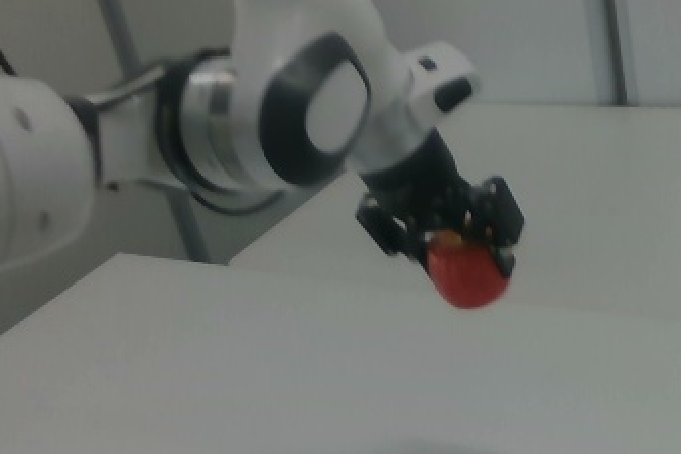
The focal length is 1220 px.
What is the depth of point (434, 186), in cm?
99.4
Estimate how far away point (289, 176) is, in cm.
84.8
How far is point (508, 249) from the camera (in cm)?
107.3
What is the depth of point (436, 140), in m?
0.987
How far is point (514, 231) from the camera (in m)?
1.044
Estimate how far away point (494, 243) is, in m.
1.051
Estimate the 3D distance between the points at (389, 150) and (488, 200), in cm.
10.0
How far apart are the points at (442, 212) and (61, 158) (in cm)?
41.0
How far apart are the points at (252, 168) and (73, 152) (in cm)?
18.8
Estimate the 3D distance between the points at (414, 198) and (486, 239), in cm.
8.5
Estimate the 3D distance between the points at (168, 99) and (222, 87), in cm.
5.1
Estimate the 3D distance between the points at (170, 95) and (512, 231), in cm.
30.8
